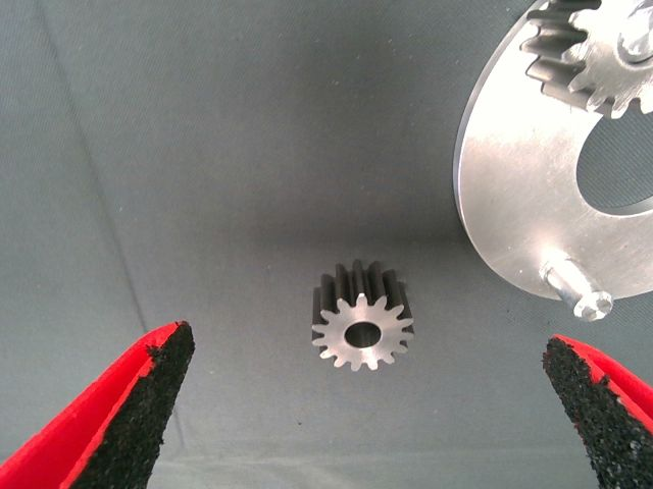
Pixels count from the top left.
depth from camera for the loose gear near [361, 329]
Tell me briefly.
Approximately 16.4 cm.

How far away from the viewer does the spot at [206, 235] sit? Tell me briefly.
The camera is 16.3 cm from the spot at [206, 235].

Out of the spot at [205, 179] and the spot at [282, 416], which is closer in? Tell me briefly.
Pretty sure it's the spot at [205, 179].

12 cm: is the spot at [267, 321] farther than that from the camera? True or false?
True

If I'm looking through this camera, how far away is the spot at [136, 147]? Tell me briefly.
It's 14.4 cm away.

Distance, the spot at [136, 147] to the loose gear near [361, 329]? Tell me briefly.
Somewhere around 11.1 cm.

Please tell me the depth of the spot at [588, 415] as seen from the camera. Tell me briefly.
It's 8.1 cm away.

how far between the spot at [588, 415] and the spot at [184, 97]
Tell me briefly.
Somewhere around 14.6 cm.

